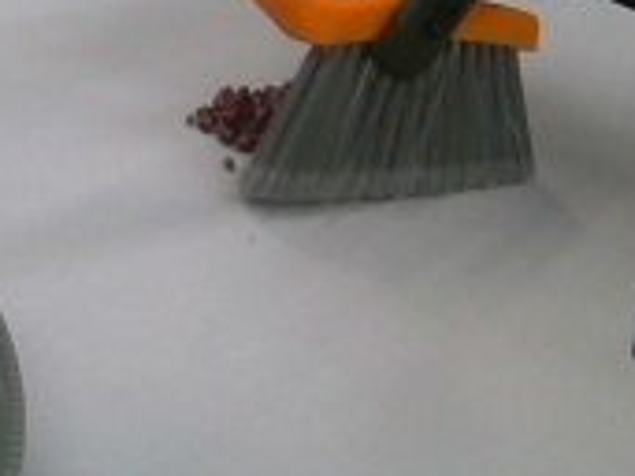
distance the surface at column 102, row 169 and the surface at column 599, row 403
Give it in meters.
The distance is about 0.184 meters.
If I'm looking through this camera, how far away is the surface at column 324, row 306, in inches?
About 10.8 inches.
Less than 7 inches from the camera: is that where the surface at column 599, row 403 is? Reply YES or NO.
NO
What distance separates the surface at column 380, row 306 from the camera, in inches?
Approximately 11.1 inches.
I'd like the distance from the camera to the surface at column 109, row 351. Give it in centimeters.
About 23.0 centimeters.
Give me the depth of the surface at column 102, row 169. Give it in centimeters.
Estimated at 29.4 centimeters.
